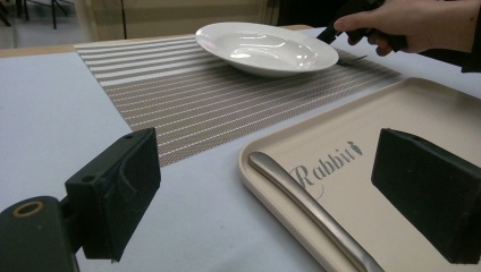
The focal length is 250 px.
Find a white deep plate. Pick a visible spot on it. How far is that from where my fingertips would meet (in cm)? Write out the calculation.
Where the fingertips would meet: pixel (262, 140), depth: about 11.2 cm
White deep plate: pixel (271, 51), depth: about 42.4 cm
Ahead = object depth - fingertip depth = 42.4 - 11.2 = 31.2 cm
Right of the fingertips: about 4.4 cm
Down from the fingertips: about -14.8 cm
Total distance = sqrt(ahead^2 + right^2 + down^2) = sqrt(31.2^2 + 4.4^2 + (-14.8)^2) = 34.8 cm
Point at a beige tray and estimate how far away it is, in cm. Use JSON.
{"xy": [416, 107], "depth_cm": 32.9}
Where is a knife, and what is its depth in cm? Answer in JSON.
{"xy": [262, 162], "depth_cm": 19.7}
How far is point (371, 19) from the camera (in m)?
0.37
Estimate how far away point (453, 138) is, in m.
0.27
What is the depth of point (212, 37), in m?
0.38
